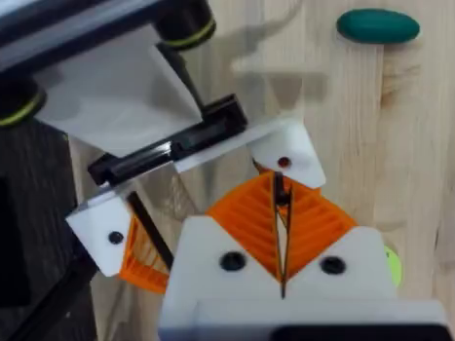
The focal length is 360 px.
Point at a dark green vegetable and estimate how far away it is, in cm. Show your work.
Pixel: (369, 25)
Opposite edges: (336, 26), (418, 26)
Apparent size = 418 - 336 = 82 px
Real size ≈ 8.7 cm
Distance from the camera = focal length × real size / apparent size = 360 × 8.7 / 82 = 38.2 cm
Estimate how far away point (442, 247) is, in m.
0.479
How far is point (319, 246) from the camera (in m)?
0.153
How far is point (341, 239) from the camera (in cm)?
15.6
